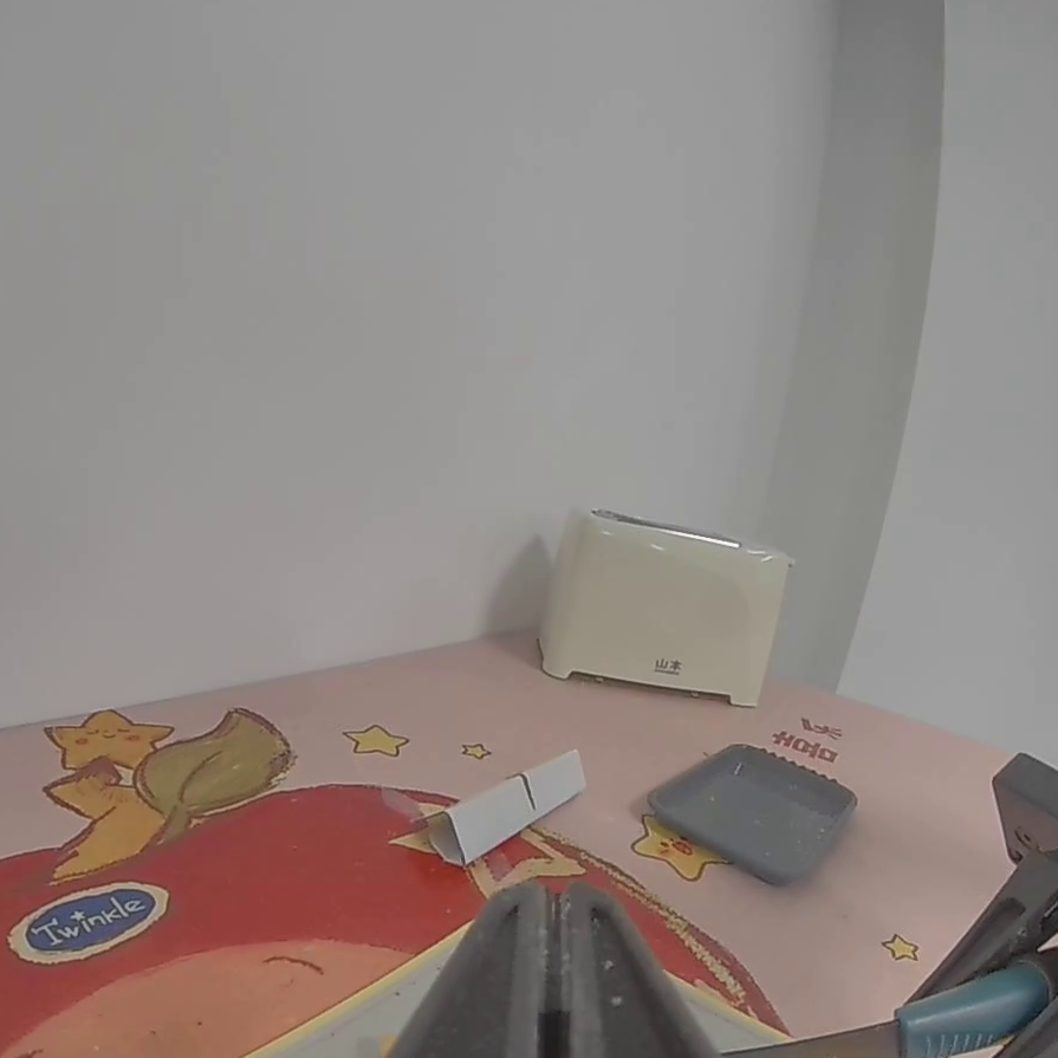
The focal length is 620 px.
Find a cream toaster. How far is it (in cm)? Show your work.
Location: (647, 603)
Edge pixels: (550, 586), (773, 636)
Size in the image = √((773 − 550)² + (636 − 586)²) = 229 px
Physical size ≈ 23.5 cm
Distance = focal length × physical size ÷ size in the image = 620 × 23.5 ÷ 229 = 63.6 cm
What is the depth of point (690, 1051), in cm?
5.1
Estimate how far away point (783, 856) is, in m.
0.346
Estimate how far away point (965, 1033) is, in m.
0.123
